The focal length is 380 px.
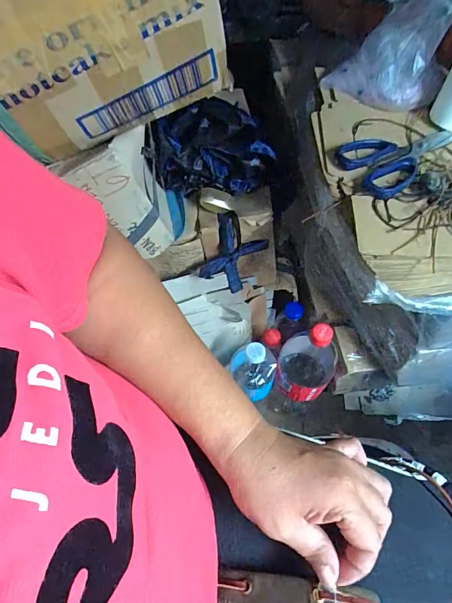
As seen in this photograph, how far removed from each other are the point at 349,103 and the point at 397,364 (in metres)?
0.36

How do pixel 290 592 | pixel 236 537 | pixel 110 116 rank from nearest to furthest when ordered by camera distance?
pixel 290 592 < pixel 236 537 < pixel 110 116

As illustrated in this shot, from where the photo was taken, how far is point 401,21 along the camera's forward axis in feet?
1.63

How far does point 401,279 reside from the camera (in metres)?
0.42

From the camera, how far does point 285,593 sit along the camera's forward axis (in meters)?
0.24

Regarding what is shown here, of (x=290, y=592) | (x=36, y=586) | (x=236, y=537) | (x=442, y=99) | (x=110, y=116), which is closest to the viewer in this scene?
(x=36, y=586)

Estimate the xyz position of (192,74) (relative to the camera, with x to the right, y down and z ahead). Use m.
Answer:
(-0.037, -0.237, 0.433)

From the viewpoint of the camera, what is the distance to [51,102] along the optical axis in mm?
396

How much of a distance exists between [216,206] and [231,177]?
0.179 feet

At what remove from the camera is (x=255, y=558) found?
0.866 feet

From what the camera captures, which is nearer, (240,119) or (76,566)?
(76,566)

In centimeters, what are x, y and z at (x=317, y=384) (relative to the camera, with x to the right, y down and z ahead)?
(14.7, 13.8, 60.3)

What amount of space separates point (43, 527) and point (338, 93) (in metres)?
0.59

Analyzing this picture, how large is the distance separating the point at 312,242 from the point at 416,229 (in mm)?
234

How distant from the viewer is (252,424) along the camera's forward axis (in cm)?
25.9

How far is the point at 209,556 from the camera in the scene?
229 mm

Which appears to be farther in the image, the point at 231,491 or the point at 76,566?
the point at 231,491

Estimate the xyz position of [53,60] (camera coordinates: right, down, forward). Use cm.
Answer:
(-15.5, -21.2, 36.2)

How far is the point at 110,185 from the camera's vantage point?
1.474 ft

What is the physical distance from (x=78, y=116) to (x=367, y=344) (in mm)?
511

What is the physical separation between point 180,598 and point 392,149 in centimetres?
49.7

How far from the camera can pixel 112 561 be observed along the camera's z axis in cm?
14.8

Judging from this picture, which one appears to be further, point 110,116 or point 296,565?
point 110,116
